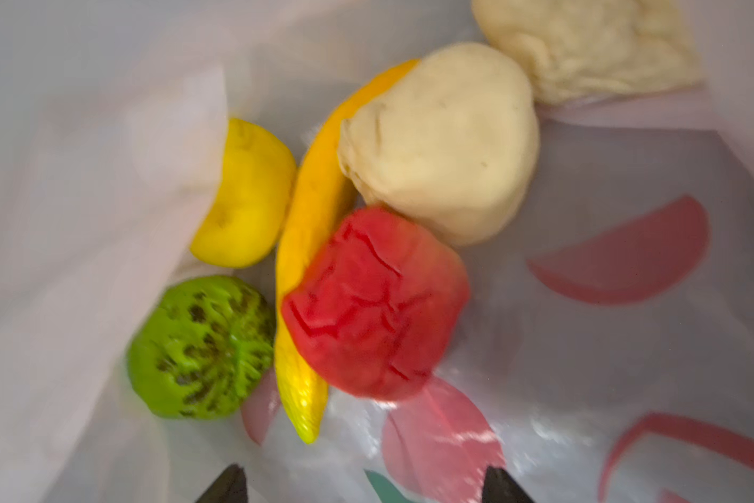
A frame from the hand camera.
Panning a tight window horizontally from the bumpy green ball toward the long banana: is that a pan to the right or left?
right
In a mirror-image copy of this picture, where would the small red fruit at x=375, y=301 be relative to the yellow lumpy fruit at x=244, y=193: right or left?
left
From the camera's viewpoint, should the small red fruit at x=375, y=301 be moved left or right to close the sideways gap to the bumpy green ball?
left
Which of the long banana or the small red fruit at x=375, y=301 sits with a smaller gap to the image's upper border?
the long banana
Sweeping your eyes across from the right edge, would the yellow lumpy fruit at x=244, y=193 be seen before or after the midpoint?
after
